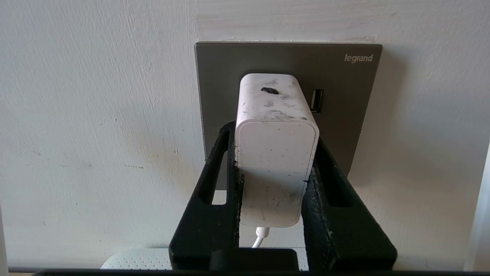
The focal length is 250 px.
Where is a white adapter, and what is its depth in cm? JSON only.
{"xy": [276, 130], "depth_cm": 9.0}
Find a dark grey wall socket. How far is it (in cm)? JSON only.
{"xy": [332, 68], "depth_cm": 12.8}
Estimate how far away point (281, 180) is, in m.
0.10
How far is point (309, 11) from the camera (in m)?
0.12
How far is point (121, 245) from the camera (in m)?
0.22
